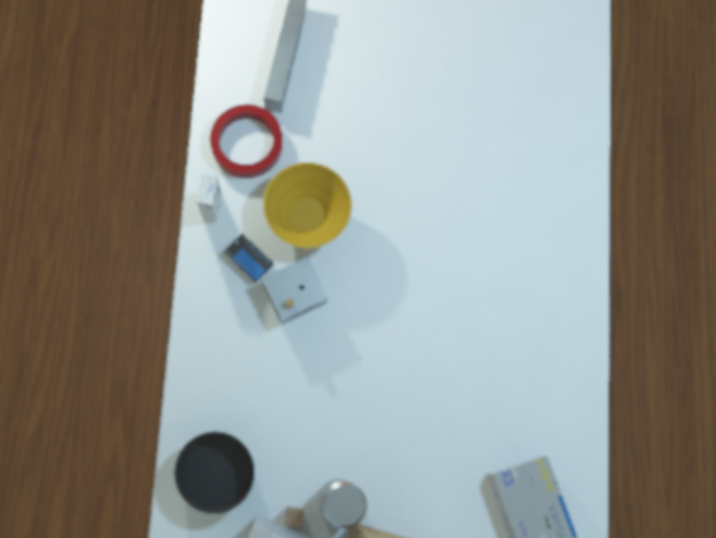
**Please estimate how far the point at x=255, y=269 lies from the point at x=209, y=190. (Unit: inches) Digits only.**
5.0

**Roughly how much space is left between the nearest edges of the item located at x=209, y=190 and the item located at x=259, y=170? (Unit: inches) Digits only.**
1.2

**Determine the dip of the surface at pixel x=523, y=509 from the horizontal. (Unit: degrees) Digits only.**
0

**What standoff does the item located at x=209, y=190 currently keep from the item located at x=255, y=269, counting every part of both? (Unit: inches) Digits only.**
1.6

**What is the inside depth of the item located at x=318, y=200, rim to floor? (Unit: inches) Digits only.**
1.9

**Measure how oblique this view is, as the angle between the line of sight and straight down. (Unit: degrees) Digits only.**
13

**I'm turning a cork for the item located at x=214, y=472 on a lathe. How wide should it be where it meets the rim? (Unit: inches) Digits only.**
3.9

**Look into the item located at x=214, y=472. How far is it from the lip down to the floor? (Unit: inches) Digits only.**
1.6

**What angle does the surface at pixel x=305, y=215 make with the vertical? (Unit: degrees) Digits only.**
90

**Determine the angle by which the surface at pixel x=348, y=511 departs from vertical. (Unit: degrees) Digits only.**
89

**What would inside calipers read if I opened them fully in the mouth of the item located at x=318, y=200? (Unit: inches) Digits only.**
4.5

